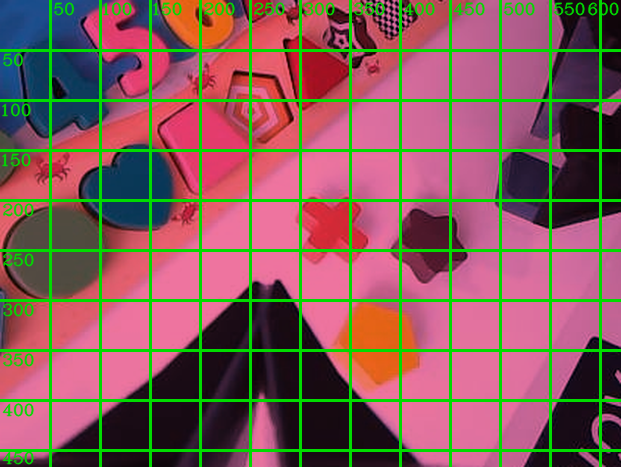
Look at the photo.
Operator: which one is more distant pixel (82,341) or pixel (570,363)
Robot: Pixel (570,363).
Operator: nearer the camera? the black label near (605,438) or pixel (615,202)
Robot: Pixel (615,202).
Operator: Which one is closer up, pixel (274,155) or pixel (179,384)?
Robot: Pixel (179,384).
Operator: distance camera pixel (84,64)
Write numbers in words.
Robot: Thirty-one centimetres.
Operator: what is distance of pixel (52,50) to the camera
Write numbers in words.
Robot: Thirty centimetres.
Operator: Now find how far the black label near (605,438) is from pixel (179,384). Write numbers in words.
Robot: Thirty-three centimetres.
